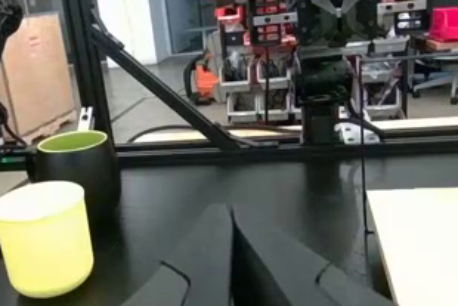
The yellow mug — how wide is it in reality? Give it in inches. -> 3.0
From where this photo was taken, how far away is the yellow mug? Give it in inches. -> 16.7
